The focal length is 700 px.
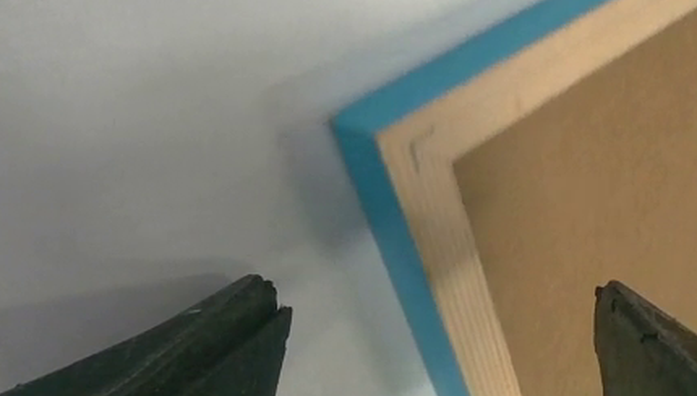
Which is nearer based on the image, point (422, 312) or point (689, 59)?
point (422, 312)

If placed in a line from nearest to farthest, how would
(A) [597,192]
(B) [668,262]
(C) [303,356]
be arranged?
1. (C) [303,356]
2. (A) [597,192]
3. (B) [668,262]

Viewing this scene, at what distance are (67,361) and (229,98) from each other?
2.32 inches

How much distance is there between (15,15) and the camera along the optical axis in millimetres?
123

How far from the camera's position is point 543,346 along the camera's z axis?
0.195m

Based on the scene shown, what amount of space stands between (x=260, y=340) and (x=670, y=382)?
0.075 metres

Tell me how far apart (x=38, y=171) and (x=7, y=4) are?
28 mm

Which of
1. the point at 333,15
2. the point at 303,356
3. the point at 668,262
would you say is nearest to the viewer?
the point at 333,15

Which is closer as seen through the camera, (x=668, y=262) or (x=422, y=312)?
(x=422, y=312)

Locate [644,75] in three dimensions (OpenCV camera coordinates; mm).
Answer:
(83, -35, 188)

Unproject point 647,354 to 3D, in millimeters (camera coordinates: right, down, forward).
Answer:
(45, 23, 99)

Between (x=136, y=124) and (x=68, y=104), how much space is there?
0.012 m

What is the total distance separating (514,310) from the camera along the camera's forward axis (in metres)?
0.185

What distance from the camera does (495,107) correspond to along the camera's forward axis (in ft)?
0.520

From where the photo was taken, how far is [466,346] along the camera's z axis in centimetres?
17.2

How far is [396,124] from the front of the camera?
0.146 m

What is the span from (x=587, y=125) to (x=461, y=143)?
0.047m

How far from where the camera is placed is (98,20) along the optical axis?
0.422ft

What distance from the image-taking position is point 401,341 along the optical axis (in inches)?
7.19

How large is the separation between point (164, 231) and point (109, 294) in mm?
16

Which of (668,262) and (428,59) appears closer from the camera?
(428,59)

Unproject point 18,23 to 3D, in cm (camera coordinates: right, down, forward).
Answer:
(-5.3, -2.8, 12.3)

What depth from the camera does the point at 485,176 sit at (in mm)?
167
